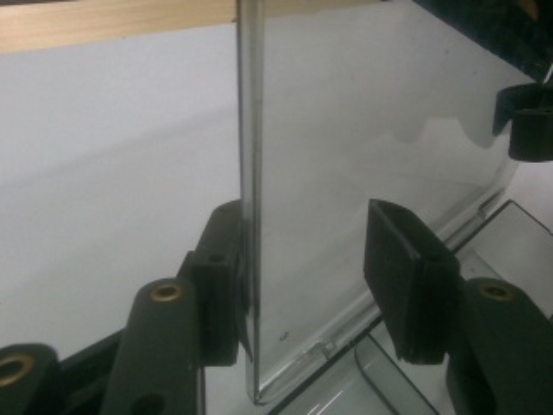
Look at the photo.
**Depth of point 109,249 from the viewer?**
around 178 millimeters

**Kindly provide the distance between point 531,213 and point 363,135.**
around 244 millimeters

**Now find how far point 109,249 is from point 472,108.**
around 179 millimeters

**Report the depth value at point 363,135.**
around 100 millimeters

**Straight-line distance, point 382,388 to point 227,199?**
around 124 millimeters

